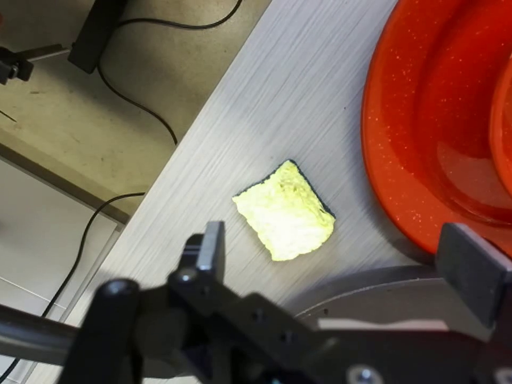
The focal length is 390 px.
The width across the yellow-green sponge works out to 5.2 cm.
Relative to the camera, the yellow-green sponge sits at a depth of 28.0 cm.
